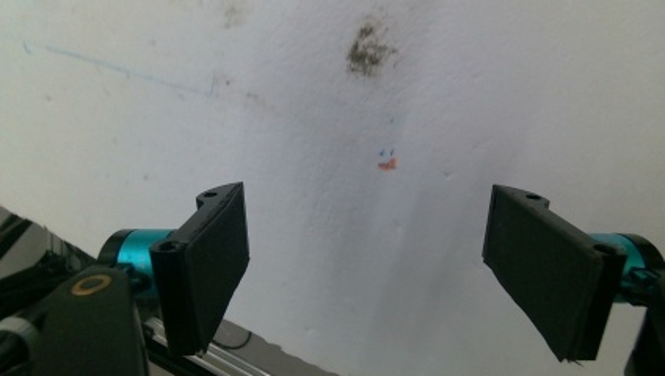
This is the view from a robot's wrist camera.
Operator: Which sits closer to the camera, the surface at (x=488, y=331) or the surface at (x=163, y=144), in this frame?
Robot: surface at (x=488, y=331)
Operator: How far is the surface at (x=512, y=184) from the surface at (x=421, y=336) (inches)? Leave out the unit.
Robot: 3.7
Operator: Could you estimate how far the surface at (x=204, y=307) is from the camera (inches)? Leave out the unit.
Robot: 2.9
Operator: Tell me how far into the scene the surface at (x=25, y=80) sits, measured from the camera. In inches, please. Leave out the unit.
Robot: 8.9
Operator: Under 11 inches from the camera, the surface at (x=421, y=336)? (Y/N)
Robot: Y
Operator: Distance of the surface at (x=25, y=80) relative to the surface at (x=143, y=173) (inches)? Leave out the unit.
Robot: 4.2
